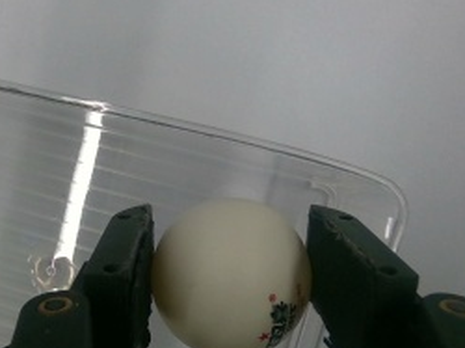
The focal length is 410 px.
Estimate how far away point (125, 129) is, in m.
0.200
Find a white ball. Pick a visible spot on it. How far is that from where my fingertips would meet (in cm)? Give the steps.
Where the fingertips would meet: pixel (229, 239), depth ~ 11.4 cm
White ball: pixel (229, 276), depth ~ 7.6 cm
Forward = object depth - fingertip depth = 7.6 - 11.4 = -3.8 cm
Right of the fingertips ~ -0.3 cm
Down from the fingertips ~ 0.5 cm
Total distance = sqrt(forward**2 + right**2 + down**2) = sqrt((-3.8)**2 + (-0.3)**2 + 0.5**2) = 3.8 cm
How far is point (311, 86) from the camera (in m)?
0.189
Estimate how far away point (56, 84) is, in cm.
20.3
